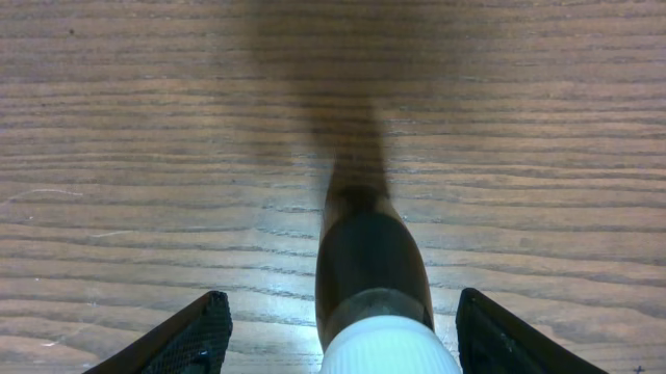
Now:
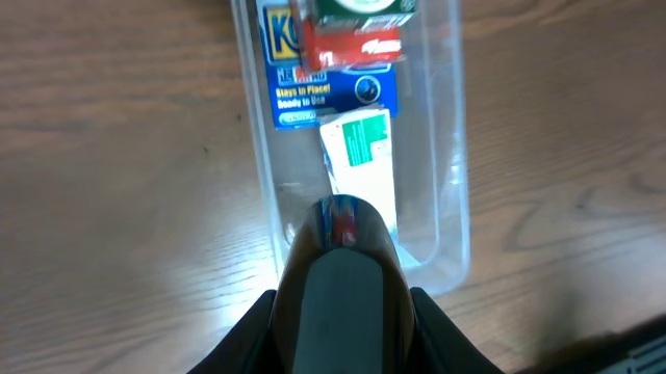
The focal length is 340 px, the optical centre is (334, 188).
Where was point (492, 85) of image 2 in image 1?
out of view
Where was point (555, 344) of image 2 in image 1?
out of view
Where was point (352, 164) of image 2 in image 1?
out of view
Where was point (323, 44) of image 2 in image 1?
out of view
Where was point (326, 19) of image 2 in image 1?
out of view
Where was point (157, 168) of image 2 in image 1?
out of view
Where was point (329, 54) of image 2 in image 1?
out of view
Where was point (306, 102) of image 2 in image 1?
out of view
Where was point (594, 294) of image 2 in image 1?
out of view
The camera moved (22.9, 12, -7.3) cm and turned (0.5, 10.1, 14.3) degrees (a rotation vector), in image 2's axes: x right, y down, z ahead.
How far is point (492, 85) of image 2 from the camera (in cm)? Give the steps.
In image 1: out of view, so can't triangulate
Depth by eye ~ 32.6 cm
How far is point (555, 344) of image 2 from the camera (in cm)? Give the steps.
In image 1: out of view, so can't triangulate
Depth by eye ~ 39.6 cm
